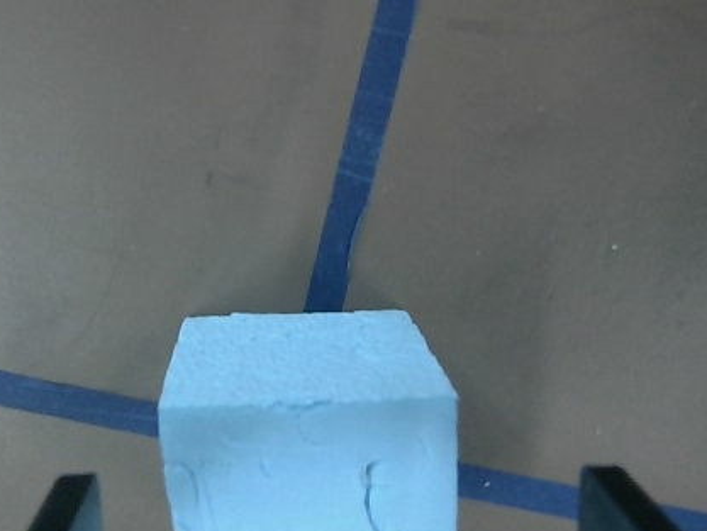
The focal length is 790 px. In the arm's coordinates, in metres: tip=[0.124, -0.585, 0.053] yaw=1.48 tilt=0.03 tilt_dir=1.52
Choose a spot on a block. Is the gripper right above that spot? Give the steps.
Block: at (309, 424)
Going straight down, the gripper lands at: (334, 487)
Offset right in the picture ≈ -0.006 m
Offset up in the picture ≈ 0.017 m
Picture right, in the arm's axes = (cos(yaw), sin(yaw)) = (cos(1.48), sin(1.48)) = (0.091, 0.996)
Picture up, in the arm's axes = (-sin(yaw), cos(yaw)) = (-0.996, 0.091)
Move = offset right × picture right + offset up × picture up = -0.006 × (0.091, 0.996) + 0.017 × (-0.996, 0.091) = (-0.017, -0.004) m
Goal = tip + move = (0.124, -0.585) + (-0.017, -0.004) = (0.107, -0.589) m
Distance to move = √((-0.017)² + (-0.004)²) = 0.017 m
Lined up (within 0.02 m)? 0.017 < 0.02, so yes
